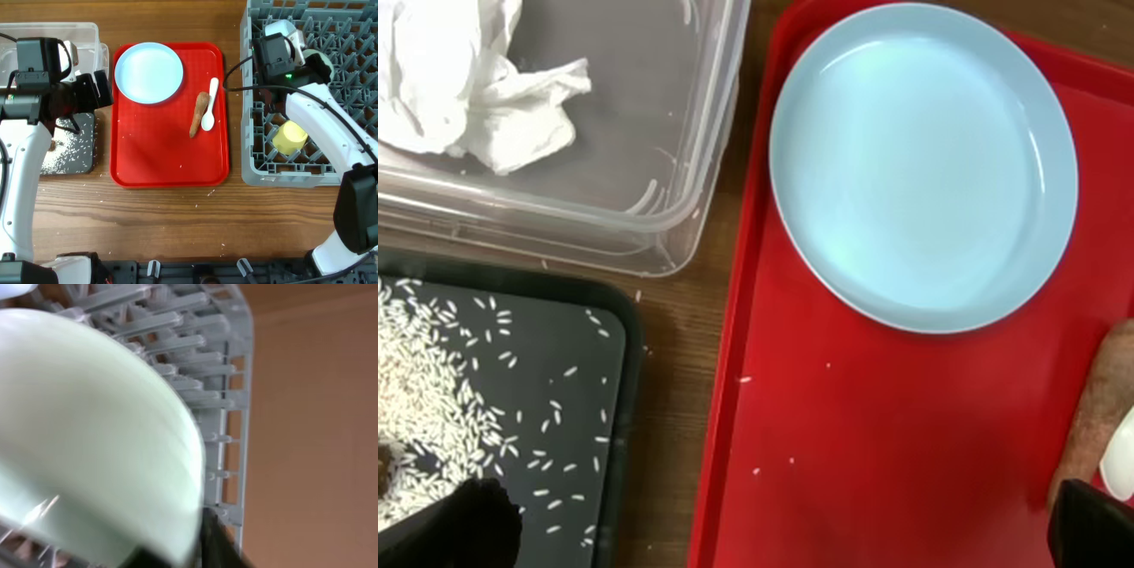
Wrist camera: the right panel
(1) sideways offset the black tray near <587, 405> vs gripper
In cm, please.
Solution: 9.8cm to the left
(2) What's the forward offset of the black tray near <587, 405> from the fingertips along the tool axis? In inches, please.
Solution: approximately 6.2in
